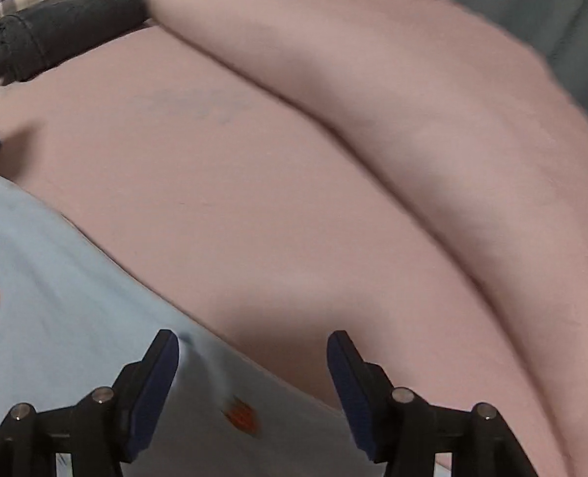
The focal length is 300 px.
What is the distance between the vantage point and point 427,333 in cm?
16.8

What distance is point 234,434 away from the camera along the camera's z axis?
119mm

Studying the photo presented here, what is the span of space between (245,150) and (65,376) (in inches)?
7.35

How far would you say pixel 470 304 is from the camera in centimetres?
18.6

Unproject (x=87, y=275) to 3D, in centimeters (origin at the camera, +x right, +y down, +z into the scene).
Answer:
(-11.2, 1.9, 13.6)

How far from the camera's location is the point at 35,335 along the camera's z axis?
0.362 ft

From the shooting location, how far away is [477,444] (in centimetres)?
5.4

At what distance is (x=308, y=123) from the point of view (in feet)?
0.79

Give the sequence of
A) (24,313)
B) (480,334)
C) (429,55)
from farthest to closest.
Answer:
(429,55)
(480,334)
(24,313)

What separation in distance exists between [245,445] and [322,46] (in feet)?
0.86

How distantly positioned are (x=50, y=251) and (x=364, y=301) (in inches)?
7.51

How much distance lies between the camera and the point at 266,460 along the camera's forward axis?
116 millimetres

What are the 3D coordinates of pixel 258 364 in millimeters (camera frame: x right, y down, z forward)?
(-16, 62, 140)

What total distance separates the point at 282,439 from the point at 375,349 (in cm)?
7.0

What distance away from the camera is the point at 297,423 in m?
0.13

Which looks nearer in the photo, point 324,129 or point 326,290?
point 326,290

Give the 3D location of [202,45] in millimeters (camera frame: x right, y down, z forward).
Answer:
(-88, -205, 260)

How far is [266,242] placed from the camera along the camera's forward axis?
17.7 cm

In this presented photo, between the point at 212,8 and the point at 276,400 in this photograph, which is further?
the point at 212,8

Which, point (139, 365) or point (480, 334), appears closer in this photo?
point (139, 365)

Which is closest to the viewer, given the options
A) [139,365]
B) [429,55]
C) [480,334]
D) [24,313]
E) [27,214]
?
[139,365]

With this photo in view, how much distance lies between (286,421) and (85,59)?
38.9cm

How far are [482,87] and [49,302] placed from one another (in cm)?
38.3
